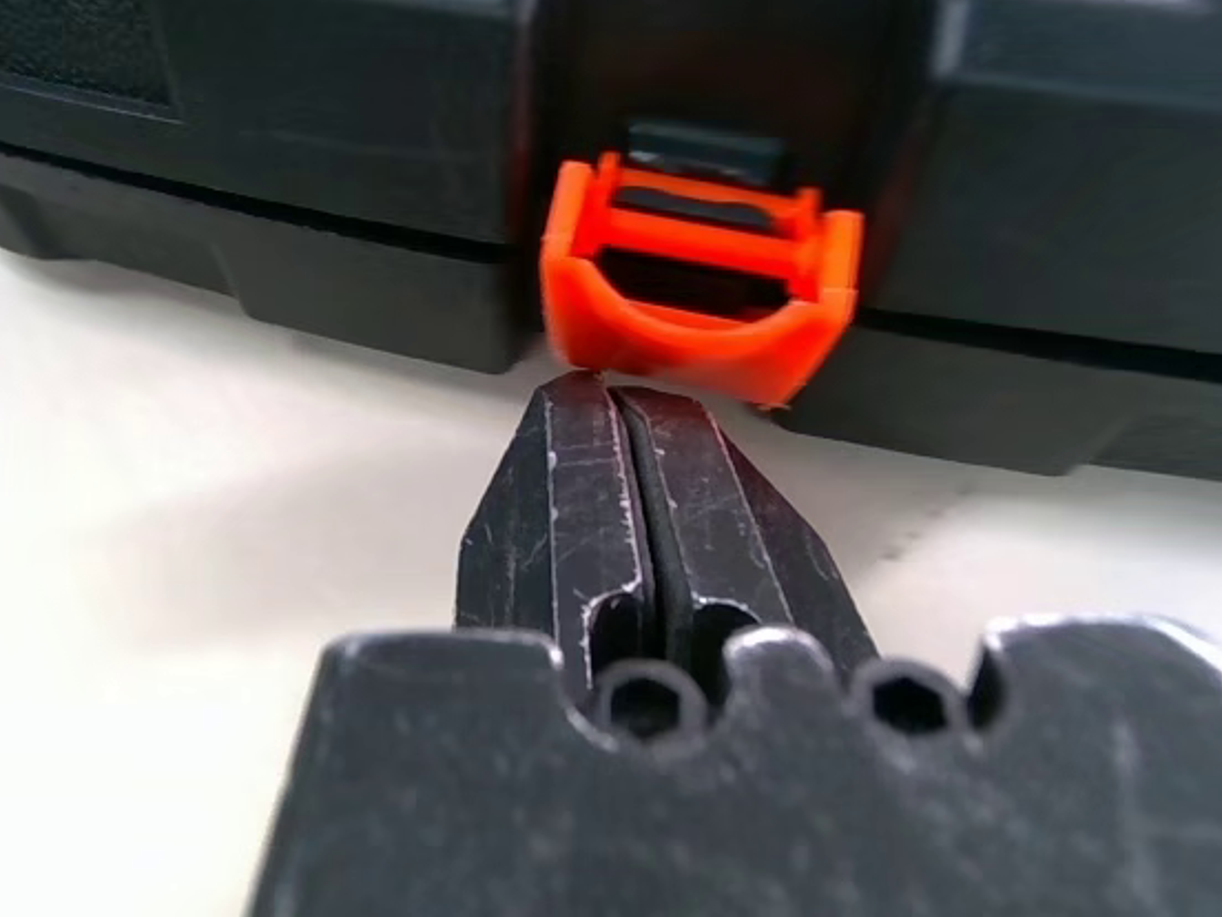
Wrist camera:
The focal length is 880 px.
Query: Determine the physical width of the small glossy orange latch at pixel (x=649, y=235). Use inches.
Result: 0.8 in
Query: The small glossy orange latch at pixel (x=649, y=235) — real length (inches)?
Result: 1.1 in
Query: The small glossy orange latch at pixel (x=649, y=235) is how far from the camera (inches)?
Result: 3.2 in
